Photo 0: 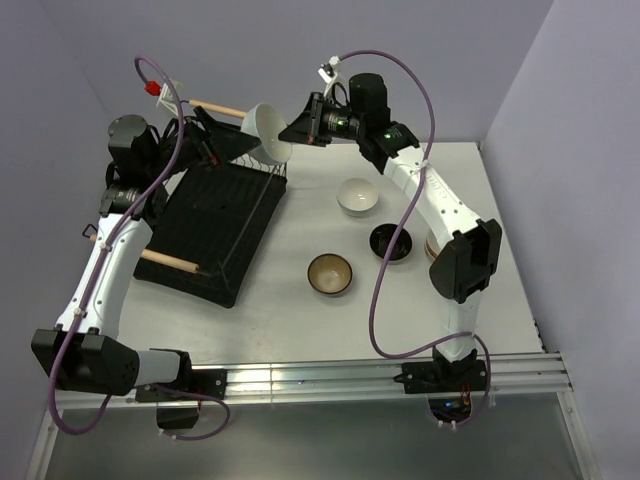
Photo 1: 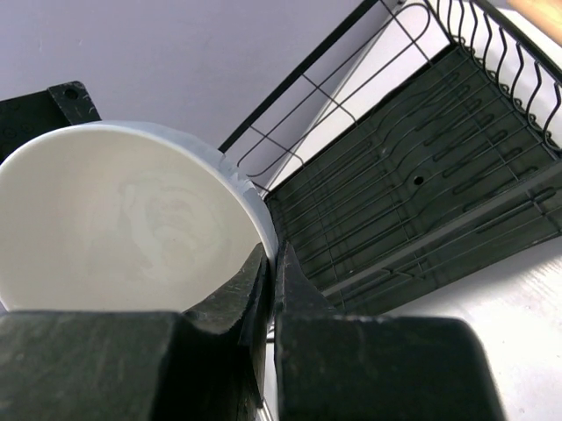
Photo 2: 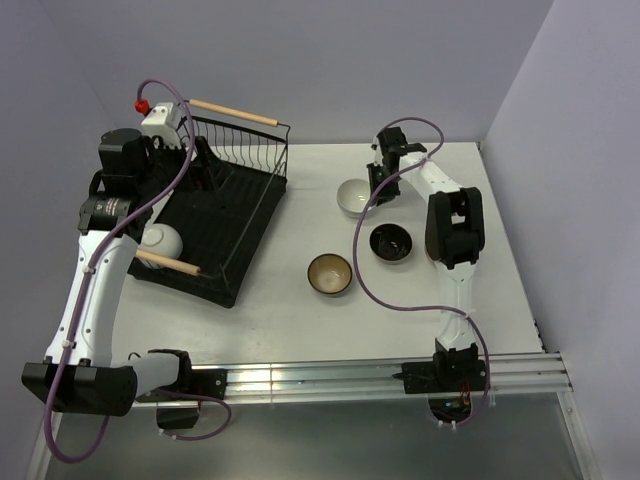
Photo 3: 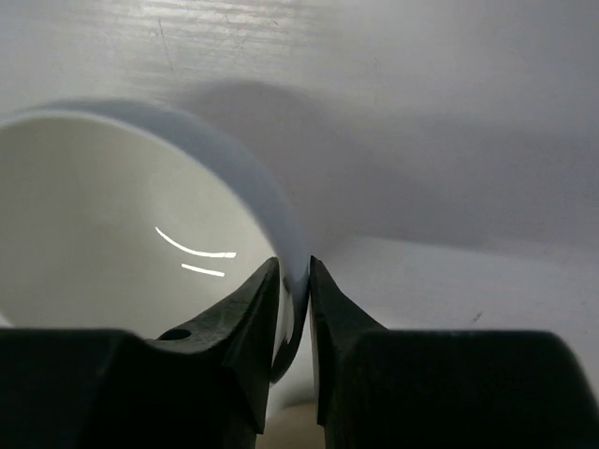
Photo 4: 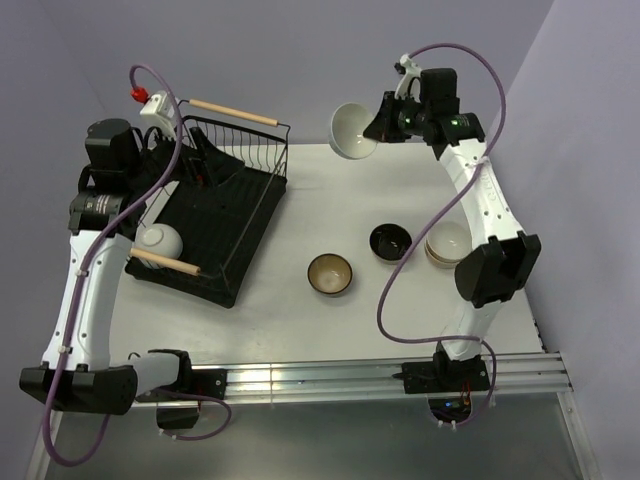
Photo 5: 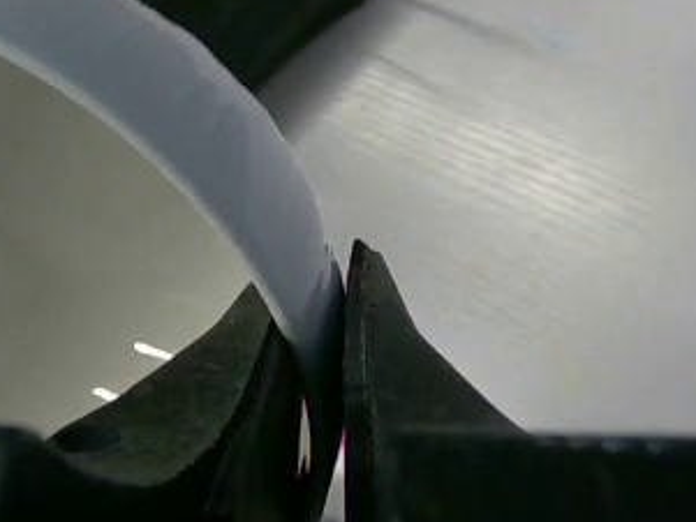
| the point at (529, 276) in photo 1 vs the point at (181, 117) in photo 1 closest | The point at (529, 276) in photo 1. |
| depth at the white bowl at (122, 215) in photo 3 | 165 mm. |
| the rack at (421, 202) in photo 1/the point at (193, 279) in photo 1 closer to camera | The point at (193, 279) in photo 1. |
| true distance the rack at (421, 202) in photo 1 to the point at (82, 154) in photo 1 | 423 mm. |
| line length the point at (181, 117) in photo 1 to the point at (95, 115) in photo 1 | 436 mm. |
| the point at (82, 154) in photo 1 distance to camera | 132 mm. |
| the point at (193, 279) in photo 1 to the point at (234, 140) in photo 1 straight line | 418 mm. |
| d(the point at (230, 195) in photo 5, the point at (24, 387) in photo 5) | 87 mm. |
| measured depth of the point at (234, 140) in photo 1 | 558 mm. |
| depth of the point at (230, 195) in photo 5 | 105 mm. |
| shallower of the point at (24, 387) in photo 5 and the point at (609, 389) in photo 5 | The point at (24, 387) in photo 5. |
